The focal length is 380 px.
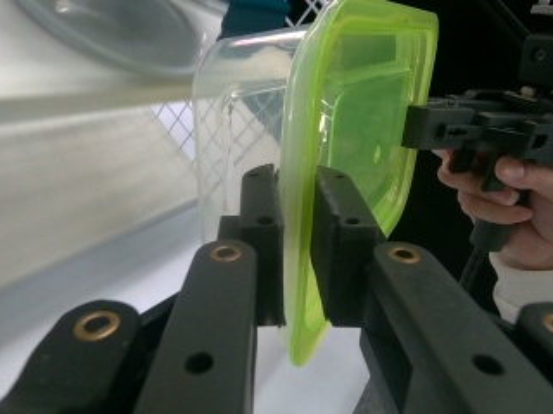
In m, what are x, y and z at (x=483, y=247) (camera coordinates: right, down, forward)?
(0.159, 0.031, 0.292)

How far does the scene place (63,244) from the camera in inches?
12.27

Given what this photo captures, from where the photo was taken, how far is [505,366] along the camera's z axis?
50mm

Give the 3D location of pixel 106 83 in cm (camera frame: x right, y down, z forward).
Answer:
(-20.1, -14.6, 43.7)

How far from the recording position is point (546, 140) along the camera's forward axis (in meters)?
0.205

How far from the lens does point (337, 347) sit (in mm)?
461

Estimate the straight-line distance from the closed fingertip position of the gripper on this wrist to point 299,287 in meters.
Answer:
0.029

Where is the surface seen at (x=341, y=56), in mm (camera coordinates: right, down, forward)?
(30, -69, 172)

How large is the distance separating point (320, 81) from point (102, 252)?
30.8 centimetres

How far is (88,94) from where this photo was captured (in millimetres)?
420

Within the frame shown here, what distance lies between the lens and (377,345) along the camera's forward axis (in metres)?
0.078

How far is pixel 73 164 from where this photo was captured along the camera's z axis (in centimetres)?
35.8

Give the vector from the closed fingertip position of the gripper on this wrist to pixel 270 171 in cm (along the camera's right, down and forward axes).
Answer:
(-0.4, -0.6, 0.7)

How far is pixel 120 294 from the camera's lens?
33.2 cm

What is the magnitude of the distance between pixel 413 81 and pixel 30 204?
1.019 ft

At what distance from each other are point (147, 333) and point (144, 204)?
341mm

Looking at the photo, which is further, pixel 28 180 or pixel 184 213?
pixel 184 213

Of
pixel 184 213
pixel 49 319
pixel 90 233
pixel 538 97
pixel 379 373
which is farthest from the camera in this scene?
pixel 184 213

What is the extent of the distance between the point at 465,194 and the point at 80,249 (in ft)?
1.039

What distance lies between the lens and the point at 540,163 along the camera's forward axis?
21.4cm

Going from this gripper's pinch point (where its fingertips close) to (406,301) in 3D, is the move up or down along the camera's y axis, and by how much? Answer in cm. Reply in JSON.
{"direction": "down", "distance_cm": 2.0}

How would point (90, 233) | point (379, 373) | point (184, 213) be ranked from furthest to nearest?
1. point (184, 213)
2. point (90, 233)
3. point (379, 373)

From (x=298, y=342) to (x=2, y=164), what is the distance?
321 mm

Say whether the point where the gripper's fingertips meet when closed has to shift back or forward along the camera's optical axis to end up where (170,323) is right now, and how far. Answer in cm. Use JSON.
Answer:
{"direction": "back", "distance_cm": 5.1}

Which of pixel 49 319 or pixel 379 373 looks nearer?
pixel 379 373

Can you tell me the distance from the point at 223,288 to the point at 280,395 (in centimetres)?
35.6

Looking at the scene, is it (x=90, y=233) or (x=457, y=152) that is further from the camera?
(x=90, y=233)
